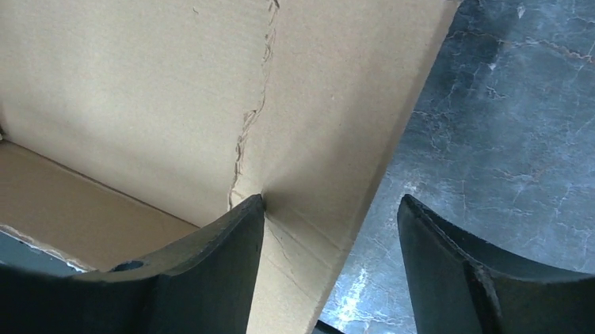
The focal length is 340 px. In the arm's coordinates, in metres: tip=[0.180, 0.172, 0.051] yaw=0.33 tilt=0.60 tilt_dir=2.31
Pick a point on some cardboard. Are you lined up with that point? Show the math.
Cardboard: at (213, 88)
Where the gripper would land if lowered vertically: (330, 201)
Error right in the picture ≈ -0.072 m
Error up in the picture ≈ 0.043 m
Picture right, in the arm's axes = (cos(yaw), sin(yaw)) = (cos(0.33), sin(0.33)) = (0.946, 0.324)
Picture up, in the arm's axes = (-sin(yaw), cos(yaw)) = (-0.324, 0.946)
Move = error right · picture right + error up · picture up = -0.072 · (0.946, 0.324) + 0.043 · (-0.324, 0.946) = (-0.082, 0.017) m
Goal = tip + move = (0.180, 0.172) + (-0.082, 0.017) = (0.098, 0.189) m
Distance to move = √((-0.082)² + 0.017²) = 0.084 m
Lined up (within 0.02 m)? 0.084 ≥ 0.02, so no
